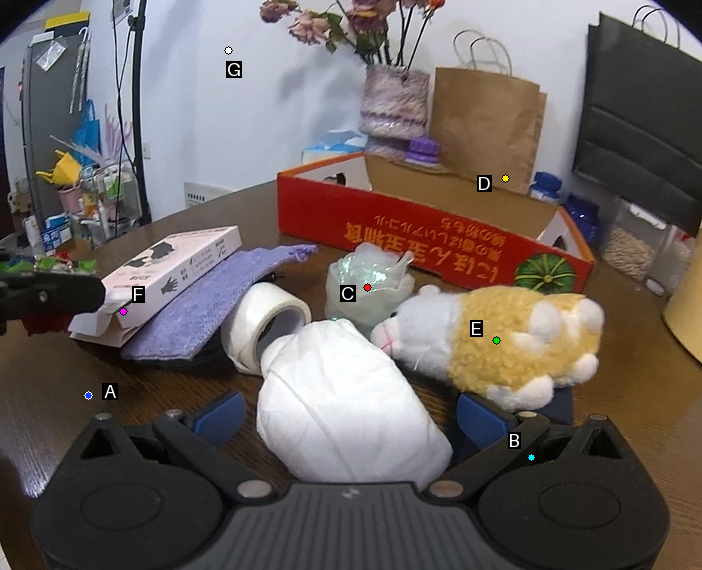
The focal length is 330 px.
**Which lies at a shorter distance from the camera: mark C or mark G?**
Mark C is closer to the camera.

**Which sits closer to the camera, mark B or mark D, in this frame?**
The closer one is mark B.

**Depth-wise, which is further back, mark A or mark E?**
Mark A is the more distant one.

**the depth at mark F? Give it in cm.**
Roughly 16.7 cm from the viewpoint.

